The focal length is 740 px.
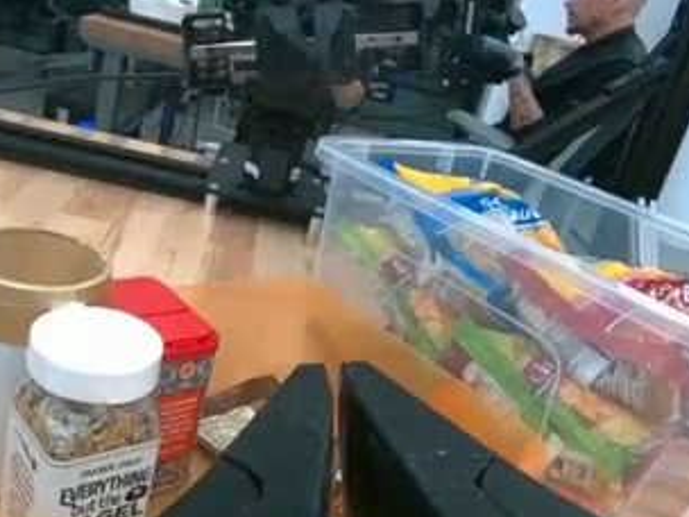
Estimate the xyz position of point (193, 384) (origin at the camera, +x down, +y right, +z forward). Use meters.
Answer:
(0.056, -0.068, 0.320)

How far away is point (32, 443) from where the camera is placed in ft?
0.771

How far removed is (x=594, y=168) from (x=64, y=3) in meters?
4.416

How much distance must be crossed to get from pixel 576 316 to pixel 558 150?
46.0cm

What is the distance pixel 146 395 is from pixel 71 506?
45 millimetres

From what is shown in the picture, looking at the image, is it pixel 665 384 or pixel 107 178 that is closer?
pixel 665 384

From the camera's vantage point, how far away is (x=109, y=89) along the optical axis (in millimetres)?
2038

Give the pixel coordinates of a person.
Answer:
[599,21]

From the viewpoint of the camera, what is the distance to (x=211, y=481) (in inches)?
2.64

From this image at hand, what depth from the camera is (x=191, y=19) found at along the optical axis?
55.1cm

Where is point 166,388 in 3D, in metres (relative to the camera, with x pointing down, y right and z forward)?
(0.056, -0.077, 0.310)

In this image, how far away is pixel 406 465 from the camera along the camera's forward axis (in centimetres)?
7.2

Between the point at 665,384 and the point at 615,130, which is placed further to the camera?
the point at 615,130

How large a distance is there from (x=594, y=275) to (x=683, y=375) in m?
0.052

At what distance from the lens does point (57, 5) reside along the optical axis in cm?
443.7

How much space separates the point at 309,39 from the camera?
1.705 ft

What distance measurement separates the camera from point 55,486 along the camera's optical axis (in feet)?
0.769
